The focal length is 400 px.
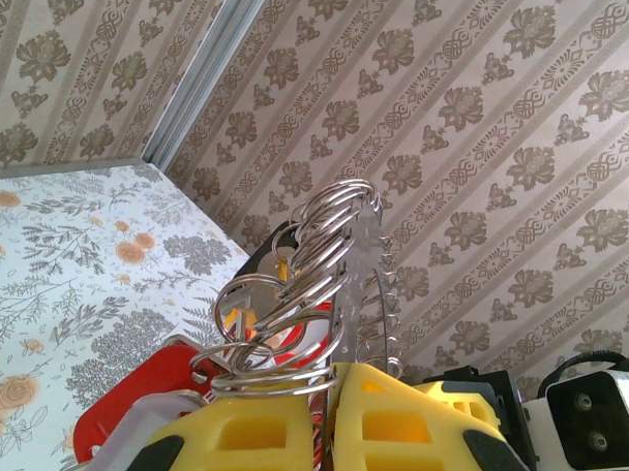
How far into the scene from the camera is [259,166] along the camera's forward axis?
768 mm

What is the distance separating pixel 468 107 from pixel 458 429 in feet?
2.118

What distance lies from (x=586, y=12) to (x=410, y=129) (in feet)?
0.906

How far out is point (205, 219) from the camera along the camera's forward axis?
2.477 feet

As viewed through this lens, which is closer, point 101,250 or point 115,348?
point 115,348

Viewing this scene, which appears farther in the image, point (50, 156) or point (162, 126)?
point (162, 126)

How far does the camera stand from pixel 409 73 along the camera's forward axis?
0.643 metres

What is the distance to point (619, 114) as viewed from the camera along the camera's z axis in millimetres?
563

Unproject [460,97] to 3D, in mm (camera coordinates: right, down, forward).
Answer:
(228, -215, 626)

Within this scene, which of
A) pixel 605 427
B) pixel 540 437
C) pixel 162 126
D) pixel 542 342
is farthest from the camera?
pixel 162 126

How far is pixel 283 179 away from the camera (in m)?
0.757

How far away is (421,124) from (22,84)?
0.560 meters

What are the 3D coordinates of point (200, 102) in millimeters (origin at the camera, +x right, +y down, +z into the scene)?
(-219, -255, 772)

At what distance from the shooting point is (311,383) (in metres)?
0.079

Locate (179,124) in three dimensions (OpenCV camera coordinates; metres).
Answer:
(-0.264, -0.218, 0.788)

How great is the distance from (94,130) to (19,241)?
0.257 metres

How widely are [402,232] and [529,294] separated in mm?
229

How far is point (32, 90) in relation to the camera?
518mm

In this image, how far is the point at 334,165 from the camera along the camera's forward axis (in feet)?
2.356

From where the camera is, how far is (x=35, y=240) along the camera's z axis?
488 millimetres

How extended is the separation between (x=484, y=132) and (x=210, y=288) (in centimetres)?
49.0

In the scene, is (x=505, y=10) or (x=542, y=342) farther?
(x=542, y=342)

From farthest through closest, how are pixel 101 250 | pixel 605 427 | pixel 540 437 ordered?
1. pixel 101 250
2. pixel 540 437
3. pixel 605 427
